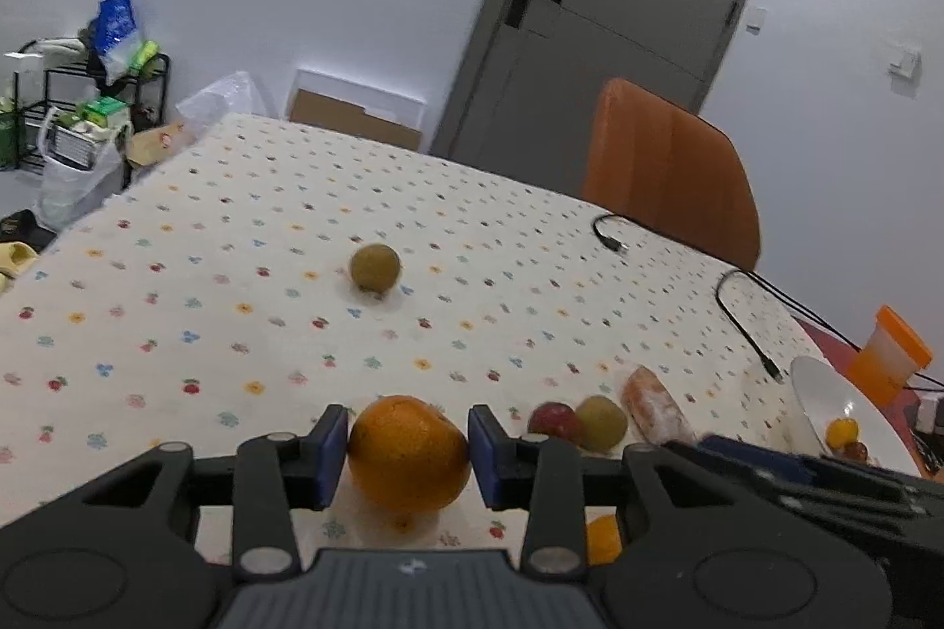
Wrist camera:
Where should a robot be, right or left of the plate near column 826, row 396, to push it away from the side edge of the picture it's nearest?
right
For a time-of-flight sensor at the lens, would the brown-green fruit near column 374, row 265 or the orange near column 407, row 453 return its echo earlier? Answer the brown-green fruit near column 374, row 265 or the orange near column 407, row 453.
the orange
